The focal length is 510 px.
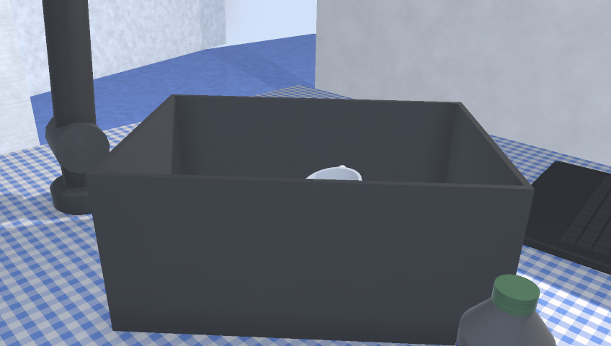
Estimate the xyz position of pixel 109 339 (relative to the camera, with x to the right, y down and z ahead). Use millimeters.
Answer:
(-191, 161, 494)

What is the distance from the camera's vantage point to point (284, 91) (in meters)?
1.341

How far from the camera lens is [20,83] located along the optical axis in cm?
220.6

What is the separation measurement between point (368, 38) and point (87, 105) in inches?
31.48

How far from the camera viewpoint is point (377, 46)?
1.283 metres

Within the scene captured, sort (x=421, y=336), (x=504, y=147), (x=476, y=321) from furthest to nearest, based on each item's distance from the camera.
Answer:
(x=504, y=147), (x=421, y=336), (x=476, y=321)

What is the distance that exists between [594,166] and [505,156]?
21.01 inches

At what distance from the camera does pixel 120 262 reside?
47.1cm

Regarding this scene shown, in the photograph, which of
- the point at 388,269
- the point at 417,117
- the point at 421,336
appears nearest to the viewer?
the point at 388,269

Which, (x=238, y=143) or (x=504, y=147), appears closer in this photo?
(x=238, y=143)

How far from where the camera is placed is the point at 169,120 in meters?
0.647

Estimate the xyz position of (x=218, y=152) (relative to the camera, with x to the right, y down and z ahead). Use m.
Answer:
(-0.119, -0.028, 0.696)

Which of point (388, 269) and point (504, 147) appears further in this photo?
point (504, 147)

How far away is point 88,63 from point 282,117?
0.873 feet

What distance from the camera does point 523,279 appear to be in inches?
14.36

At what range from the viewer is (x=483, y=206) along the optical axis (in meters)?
0.431

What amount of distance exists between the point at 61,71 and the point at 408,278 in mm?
505

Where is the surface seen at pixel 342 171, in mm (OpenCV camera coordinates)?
(42, -2, 569)

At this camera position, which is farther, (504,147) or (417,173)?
(504,147)

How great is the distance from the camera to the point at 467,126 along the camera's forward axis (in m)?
0.602

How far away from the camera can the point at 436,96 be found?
1.203 m

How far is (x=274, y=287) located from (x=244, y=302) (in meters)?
0.035

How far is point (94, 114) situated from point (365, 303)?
464 mm
